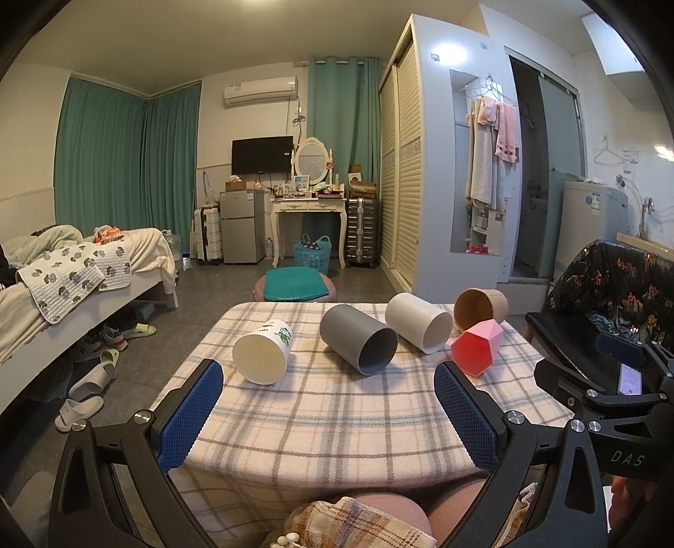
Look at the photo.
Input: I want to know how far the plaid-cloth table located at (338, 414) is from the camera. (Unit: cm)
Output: 26.7
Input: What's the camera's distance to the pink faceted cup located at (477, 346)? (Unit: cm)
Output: 30.2
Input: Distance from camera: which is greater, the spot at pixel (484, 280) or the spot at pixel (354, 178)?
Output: spot at pixel (354, 178)
